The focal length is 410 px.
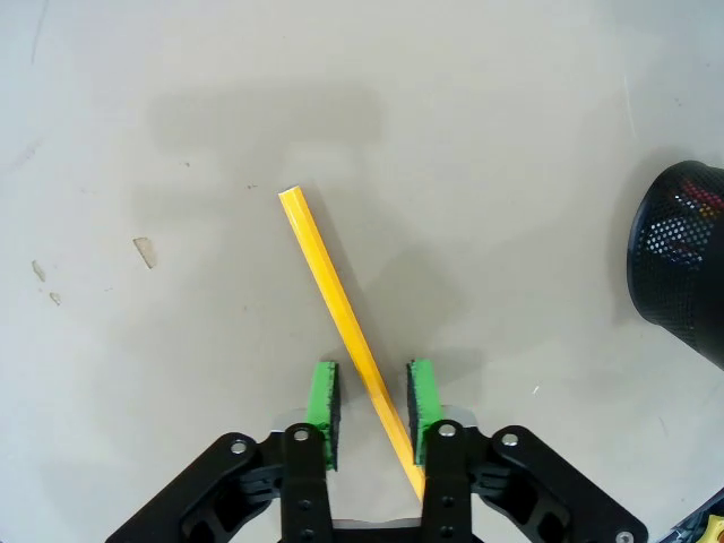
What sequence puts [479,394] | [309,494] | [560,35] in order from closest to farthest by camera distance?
[309,494], [560,35], [479,394]

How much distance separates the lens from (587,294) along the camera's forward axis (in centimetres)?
15.4

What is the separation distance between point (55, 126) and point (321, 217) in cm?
11.2

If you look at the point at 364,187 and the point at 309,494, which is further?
the point at 364,187

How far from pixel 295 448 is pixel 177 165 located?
9.9 cm

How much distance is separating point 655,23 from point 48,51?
249mm

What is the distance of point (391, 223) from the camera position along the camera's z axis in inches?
5.49

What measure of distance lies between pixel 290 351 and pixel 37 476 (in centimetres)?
20.0

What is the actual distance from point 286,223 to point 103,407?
12.5 cm

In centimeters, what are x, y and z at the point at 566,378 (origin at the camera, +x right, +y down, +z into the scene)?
(9.3, 4.6, 16.7)

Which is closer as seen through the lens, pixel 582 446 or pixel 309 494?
pixel 309 494

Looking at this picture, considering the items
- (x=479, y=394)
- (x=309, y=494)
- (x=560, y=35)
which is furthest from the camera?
(x=479, y=394)

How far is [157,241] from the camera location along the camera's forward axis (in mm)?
136

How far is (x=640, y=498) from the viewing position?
0.698 feet

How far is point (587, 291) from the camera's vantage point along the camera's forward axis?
0.503 feet

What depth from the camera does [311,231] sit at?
0.443 feet

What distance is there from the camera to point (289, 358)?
0.505ft

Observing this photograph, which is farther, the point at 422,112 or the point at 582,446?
the point at 582,446

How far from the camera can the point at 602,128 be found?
132mm

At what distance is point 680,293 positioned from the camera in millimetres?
120

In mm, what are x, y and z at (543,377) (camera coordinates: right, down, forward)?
(80, 44, 165)

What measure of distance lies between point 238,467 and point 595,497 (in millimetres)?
86

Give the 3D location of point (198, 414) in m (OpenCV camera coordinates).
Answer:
(-0.070, 0.059, 0.161)
